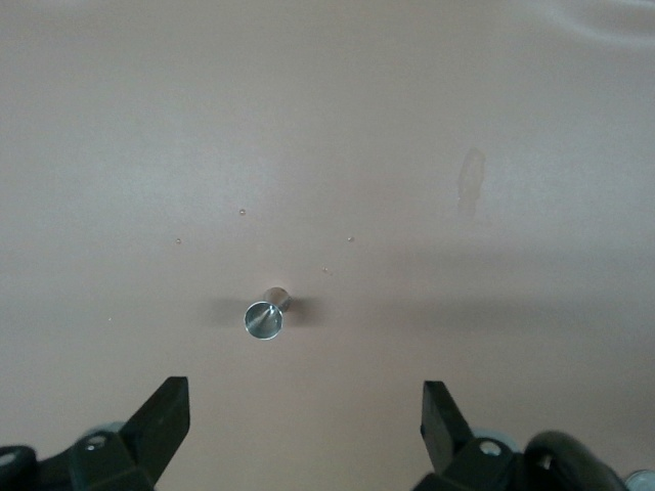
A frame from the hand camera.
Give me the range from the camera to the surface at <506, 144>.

58.5 centimetres

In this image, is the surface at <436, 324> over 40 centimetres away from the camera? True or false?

true

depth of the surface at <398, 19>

56.8 centimetres

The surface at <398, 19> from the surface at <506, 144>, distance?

24.0 centimetres

